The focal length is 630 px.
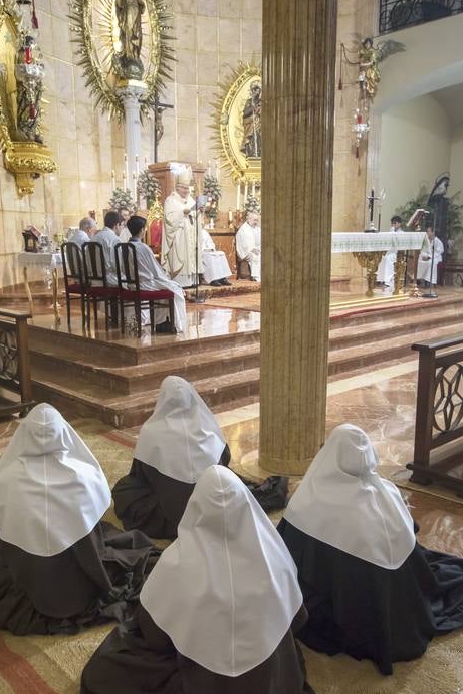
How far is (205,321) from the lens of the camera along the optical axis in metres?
8.53

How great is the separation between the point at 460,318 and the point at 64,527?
9.65 meters

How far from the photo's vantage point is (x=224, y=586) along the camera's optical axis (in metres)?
1.90

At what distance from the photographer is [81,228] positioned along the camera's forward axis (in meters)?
8.94

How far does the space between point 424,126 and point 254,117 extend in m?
4.59

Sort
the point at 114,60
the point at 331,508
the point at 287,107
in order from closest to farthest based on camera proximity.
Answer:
the point at 331,508 < the point at 287,107 < the point at 114,60

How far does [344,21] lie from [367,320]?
8.09 m

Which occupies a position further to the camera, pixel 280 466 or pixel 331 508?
pixel 280 466

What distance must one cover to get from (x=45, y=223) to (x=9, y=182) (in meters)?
1.01

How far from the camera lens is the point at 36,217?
1121cm

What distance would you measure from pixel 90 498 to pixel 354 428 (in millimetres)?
1203

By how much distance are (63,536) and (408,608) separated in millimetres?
1476

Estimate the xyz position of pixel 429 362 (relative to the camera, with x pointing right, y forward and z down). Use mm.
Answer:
(1286, 4087, 100)

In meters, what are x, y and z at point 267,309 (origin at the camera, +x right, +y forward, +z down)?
(0.25, 4.39, -0.26)

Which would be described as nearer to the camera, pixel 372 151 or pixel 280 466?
pixel 280 466

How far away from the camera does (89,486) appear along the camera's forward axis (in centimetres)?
278

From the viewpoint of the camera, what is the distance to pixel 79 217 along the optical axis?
12.2 meters

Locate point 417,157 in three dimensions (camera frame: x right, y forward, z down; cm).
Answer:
(458, 1567, -468)

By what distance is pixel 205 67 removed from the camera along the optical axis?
14104 millimetres

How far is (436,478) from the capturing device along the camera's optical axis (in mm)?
4192

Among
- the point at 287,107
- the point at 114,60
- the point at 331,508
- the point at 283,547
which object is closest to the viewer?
the point at 283,547

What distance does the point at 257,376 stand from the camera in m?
6.82

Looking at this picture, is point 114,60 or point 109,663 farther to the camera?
point 114,60
